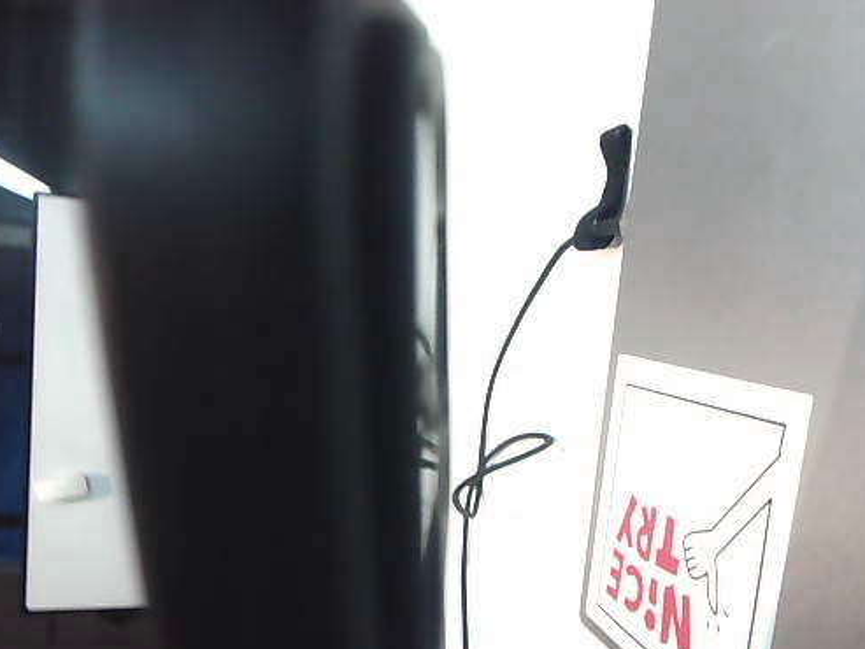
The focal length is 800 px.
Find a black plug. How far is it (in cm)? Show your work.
Pixel: (597, 232)
Opposite edges: (594, 250), (625, 126)
Apparent span = √((625 − 594)² + (250 − 126)²) = 128 px
Actual span ≈ 4.7 cm
Distance from the camera = focal length × actual span / apparent span = 800 × 4.7 / 128 = 29.4 cm
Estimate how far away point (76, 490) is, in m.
2.20
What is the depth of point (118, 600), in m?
2.24
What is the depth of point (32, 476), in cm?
218.1
